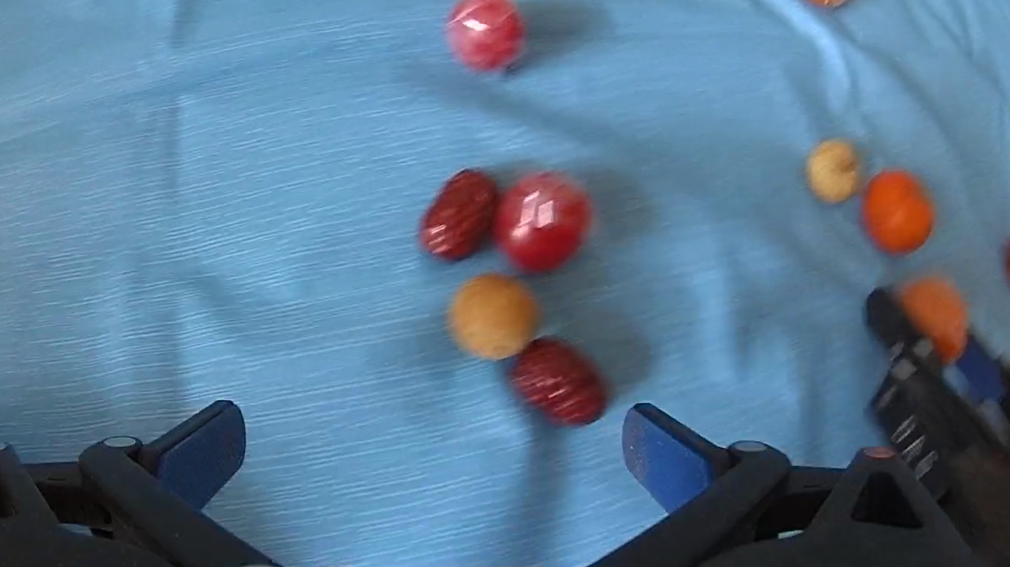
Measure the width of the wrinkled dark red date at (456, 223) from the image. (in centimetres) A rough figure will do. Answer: Roughly 2 centimetres.
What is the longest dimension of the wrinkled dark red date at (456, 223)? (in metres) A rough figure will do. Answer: Maybe 0.03 metres.
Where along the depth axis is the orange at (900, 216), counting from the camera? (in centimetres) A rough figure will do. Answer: The camera is 20 centimetres from the orange at (900, 216).
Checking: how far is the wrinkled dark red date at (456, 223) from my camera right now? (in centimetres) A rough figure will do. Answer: Somewhere near 19 centimetres.
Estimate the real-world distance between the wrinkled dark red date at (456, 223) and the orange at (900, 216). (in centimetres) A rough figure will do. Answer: That's roughly 20 centimetres.
